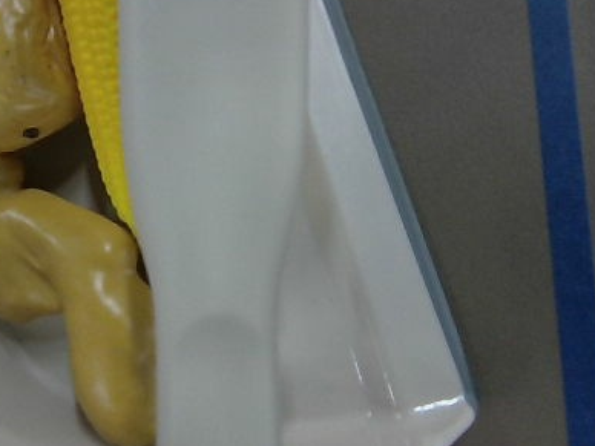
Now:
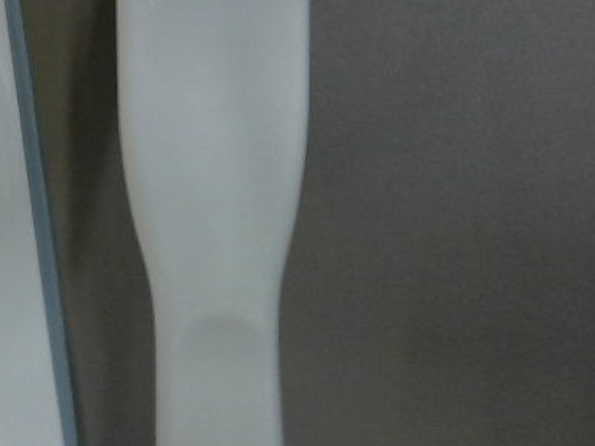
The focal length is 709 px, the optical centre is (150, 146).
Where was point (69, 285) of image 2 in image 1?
[420, 195]
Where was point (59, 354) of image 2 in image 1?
[422, 267]
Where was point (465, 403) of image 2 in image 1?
out of view
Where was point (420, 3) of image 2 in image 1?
out of view
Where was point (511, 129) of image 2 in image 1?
out of view
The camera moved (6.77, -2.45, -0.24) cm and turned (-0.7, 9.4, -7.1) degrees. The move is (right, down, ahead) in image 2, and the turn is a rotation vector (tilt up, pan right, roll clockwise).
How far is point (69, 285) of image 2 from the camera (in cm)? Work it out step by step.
Match in image 1: (420, 195)
Lens distortion: small
With the camera's turn undone = (420, 195) rotated by (0.7, -9.4, 7.1) degrees = (287, 209)
Shift in x = 287 - 69 = 218 px
Pixels from centre = 287 - 150 = 137 px
Depth = (focal length * move right - pixels from centre * move ahead) / shift = (709 * 6.77 - 137 * (-0.24)) / 218 = (4799.93 - (-32.88)) / 218 = 4832.81 / 218 = 22.2 cm
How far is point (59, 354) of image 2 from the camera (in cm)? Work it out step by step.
Match in image 1: (422, 267)
Lens distortion: small
With the camera's turn undone = (422, 267) rotated by (0.7, -9.4, 7.1) degrees = (280, 277)
Shift in x = 280 - 59 = 221 px
Pixels from centre = 280 - 150 = 130 px
Depth = (focal length * move right - pixels from centre * move ahead) / shift = (709 * 6.77 - 130 * (-0.24)) / 221 = (4799.93 - (-31.2)) / 221 = 4831.13 / 221 = 21.9 cm
